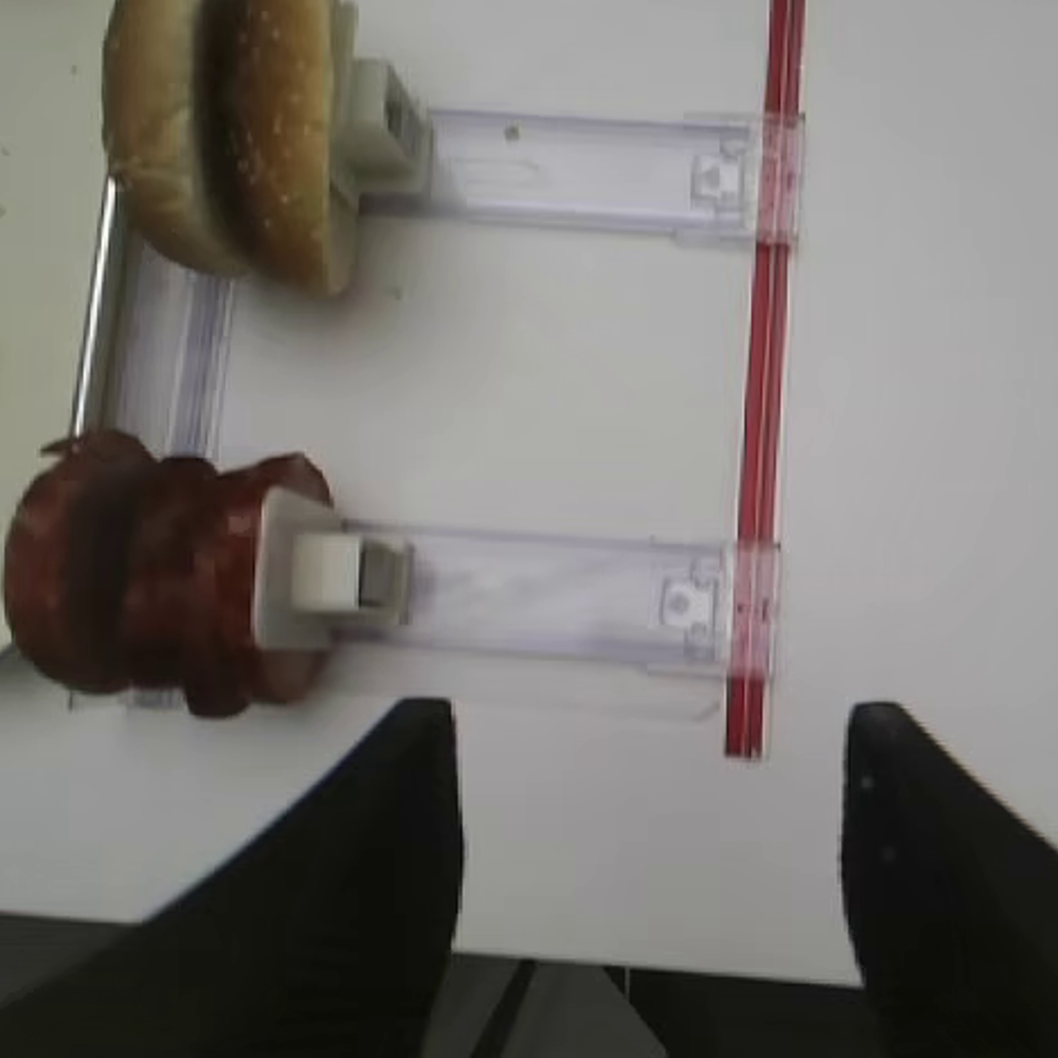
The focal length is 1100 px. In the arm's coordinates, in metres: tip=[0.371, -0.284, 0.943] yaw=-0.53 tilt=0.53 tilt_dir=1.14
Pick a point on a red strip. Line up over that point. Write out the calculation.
Red strip: at (750, 707)
Where the gripper would land: (683, 704)
Gap right in the picture ≈ 0.019 m
Gap up in the picture ≈ -0.001 m
Picture right, in the arm's axes = (cos(yaw), sin(yaw)) = (cos(-0.53), sin(-0.53)) = (0.863, -0.506)
Picture up, in the arm's axes = (-sin(yaw), cos(yaw)) = (0.506, 0.863)
Move = gap right × picture right + gap up × picture up = 0.019 × (0.863, -0.506) + (-0.001) × (0.506, 0.863) = (0.016, -0.010) m
New position = tip + move = (0.371, -0.284) + (0.016, -0.010) = (0.387, -0.294) m
Distance to move = √(0.016² + (-0.010)²) = 0.019 m
Lined up before the move (within 0.02 m)? 0.019 < 0.02, so yes
